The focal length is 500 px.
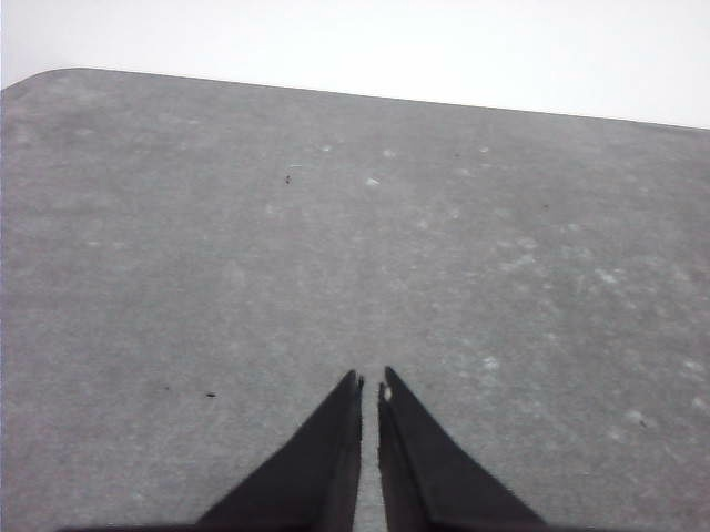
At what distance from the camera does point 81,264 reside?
0.33 m

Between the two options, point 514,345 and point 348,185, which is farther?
point 348,185

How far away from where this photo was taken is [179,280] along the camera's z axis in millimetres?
324

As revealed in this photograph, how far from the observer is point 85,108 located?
55.5 cm

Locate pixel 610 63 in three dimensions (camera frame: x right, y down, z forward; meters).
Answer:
(0.323, -0.270, 0.679)

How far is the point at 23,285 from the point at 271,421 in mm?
184

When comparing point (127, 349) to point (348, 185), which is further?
point (348, 185)

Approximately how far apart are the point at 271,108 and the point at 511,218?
33.9 cm

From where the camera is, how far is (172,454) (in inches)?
8.81

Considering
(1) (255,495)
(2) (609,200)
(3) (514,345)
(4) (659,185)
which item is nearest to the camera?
(1) (255,495)

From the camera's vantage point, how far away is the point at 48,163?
1.434 feet

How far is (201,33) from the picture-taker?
0.65m

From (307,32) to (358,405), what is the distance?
63.9 centimetres

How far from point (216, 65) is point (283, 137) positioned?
218 millimetres

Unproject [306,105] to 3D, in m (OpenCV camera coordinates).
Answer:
(-0.080, -0.203, 0.641)

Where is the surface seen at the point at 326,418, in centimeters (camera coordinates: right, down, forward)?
(-0.8, 3.0, 9.9)

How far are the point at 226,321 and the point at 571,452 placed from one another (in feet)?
0.65

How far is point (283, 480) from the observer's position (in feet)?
0.26

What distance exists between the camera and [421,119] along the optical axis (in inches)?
25.36

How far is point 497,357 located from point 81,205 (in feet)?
1.06

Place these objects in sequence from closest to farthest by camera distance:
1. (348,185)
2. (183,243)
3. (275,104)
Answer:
(183,243) < (348,185) < (275,104)

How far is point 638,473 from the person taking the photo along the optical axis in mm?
240

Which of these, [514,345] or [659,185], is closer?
[514,345]
